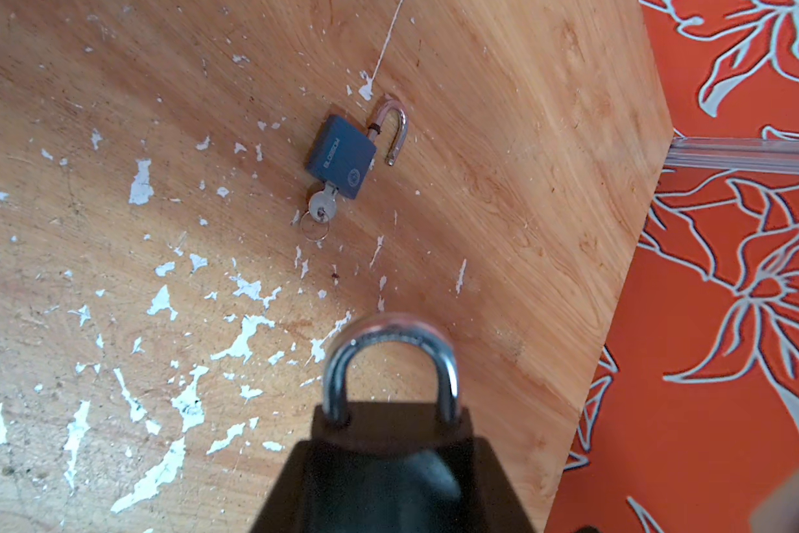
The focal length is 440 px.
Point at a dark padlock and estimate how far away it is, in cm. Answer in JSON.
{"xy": [392, 464], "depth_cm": 8.0}
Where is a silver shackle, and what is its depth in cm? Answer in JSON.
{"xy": [422, 332], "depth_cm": 8.2}
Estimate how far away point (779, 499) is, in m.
0.120
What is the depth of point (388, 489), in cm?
8.1
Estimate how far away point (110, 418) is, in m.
0.204
